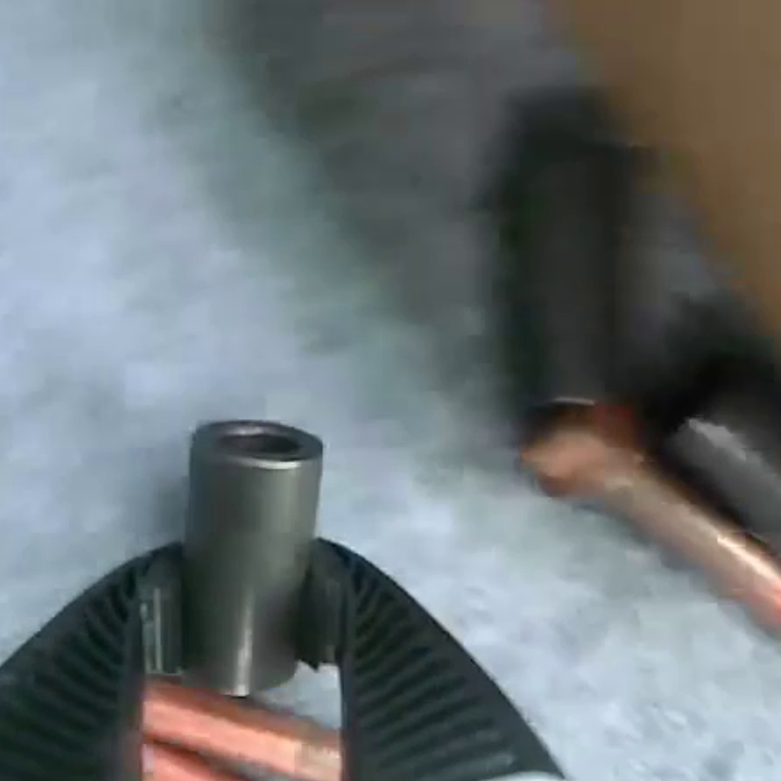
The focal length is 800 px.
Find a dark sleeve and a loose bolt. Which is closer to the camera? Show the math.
Dark sleeve: pixel (252, 528), depth ≈ 10.8 cm
Loose bolt: pixel (711, 554), depth ≈ 13.2 cm
Comparison: 10.8 < 13.2
Closer: dark sleeve
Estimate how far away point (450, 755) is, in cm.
8.3
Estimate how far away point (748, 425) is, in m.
0.122
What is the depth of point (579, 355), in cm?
12.0
